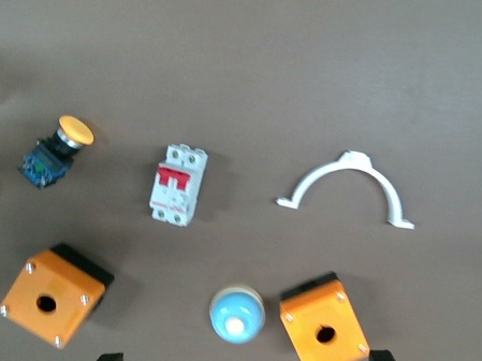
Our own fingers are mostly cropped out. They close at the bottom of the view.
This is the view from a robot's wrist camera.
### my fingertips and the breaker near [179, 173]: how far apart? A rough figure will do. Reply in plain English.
Straight-line range from the fingertips to the breaker near [179, 173]: 0.27 m.

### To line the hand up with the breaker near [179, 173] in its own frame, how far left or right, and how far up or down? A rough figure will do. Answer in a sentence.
It's 0.08 m left and 0.06 m up in the gripper's frame.

